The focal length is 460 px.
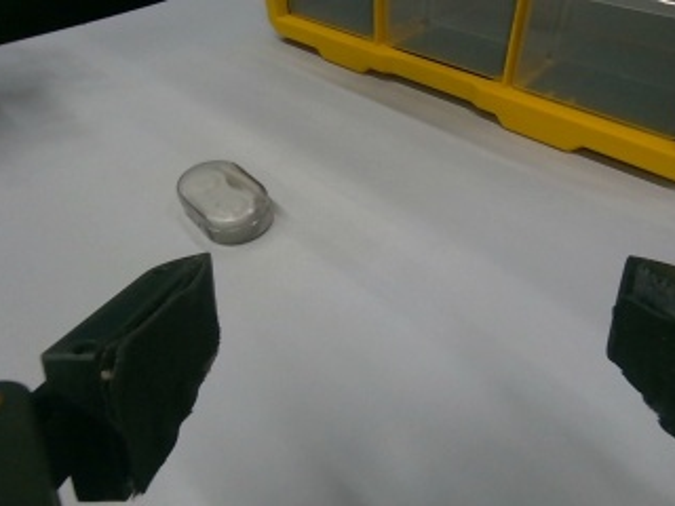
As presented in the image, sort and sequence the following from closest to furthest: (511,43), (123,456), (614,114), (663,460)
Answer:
(123,456) → (663,460) → (614,114) → (511,43)

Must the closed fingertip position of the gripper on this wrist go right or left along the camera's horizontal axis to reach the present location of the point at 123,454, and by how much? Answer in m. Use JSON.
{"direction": "left", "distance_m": 0.045}

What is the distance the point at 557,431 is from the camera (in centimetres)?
17.4

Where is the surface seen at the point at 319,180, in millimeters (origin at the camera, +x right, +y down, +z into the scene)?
(-11, -47, 299)

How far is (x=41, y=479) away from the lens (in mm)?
50

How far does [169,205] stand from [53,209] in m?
0.073

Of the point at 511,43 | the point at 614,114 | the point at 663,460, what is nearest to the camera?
the point at 663,460

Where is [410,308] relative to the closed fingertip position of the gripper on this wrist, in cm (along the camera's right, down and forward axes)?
(2.0, 2.1, 11.0)

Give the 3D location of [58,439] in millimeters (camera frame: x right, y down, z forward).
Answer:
(-38, 25, 65)

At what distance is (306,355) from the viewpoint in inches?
8.20

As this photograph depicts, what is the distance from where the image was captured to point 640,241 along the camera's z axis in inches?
9.48

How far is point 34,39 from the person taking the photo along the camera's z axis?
0.509m

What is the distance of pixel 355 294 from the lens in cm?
23.1

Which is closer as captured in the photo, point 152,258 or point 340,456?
point 340,456

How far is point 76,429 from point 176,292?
0.078ft

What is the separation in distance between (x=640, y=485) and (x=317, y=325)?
0.468 ft

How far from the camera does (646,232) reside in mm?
246

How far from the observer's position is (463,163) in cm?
30.2

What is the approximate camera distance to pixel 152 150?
337 mm

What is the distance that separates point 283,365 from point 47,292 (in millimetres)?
137

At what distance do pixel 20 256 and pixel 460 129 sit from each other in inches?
11.46

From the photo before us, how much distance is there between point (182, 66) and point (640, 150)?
388mm

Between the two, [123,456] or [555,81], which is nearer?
[123,456]

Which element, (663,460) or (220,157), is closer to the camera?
(663,460)

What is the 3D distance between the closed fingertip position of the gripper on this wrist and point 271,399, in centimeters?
10.9

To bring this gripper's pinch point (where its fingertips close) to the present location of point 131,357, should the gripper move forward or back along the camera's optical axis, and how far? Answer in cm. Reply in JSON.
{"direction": "back", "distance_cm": 4.7}

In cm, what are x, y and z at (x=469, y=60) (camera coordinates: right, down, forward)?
(9.7, -14.2, 33.0)
